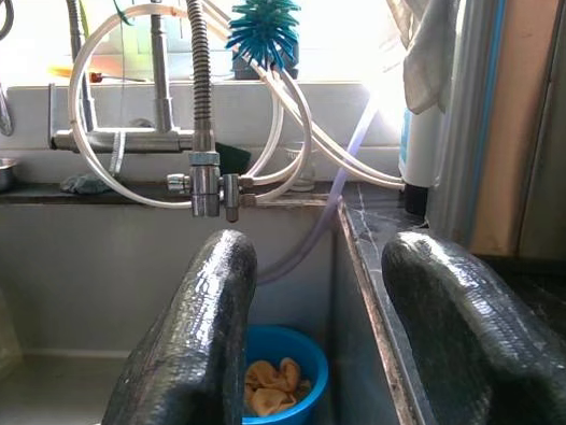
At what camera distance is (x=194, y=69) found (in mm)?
338

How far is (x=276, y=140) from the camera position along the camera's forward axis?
514 millimetres

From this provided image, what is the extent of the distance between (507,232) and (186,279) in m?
0.288

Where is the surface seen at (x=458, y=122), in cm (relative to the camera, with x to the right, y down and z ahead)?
(12.3, -6.3, 30.1)

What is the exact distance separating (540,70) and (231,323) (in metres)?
0.283

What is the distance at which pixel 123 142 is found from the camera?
0.465 metres

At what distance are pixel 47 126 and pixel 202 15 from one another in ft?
1.065

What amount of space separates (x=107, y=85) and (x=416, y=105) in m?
0.382

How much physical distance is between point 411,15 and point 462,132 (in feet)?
0.542

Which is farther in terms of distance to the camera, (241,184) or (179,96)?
(179,96)

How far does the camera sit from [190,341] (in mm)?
60

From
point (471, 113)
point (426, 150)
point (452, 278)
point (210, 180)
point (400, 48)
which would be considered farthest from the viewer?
point (400, 48)

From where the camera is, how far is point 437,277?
0.249 ft

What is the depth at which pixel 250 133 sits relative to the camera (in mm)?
529

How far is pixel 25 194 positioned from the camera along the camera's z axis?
0.525m

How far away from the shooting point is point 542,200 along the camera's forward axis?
0.291 m

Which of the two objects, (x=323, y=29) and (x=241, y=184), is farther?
(x=323, y=29)

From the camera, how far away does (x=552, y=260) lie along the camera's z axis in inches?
11.93

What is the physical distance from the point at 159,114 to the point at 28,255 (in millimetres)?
253

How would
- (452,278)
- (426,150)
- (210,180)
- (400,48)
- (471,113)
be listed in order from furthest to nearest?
1. (400,48)
2. (426,150)
3. (210,180)
4. (471,113)
5. (452,278)

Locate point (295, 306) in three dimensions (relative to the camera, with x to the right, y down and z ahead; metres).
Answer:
(0.015, 0.119, 0.538)

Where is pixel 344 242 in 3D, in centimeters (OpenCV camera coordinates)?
(5.7, 2.8, 39.6)

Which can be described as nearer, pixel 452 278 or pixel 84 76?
pixel 452 278
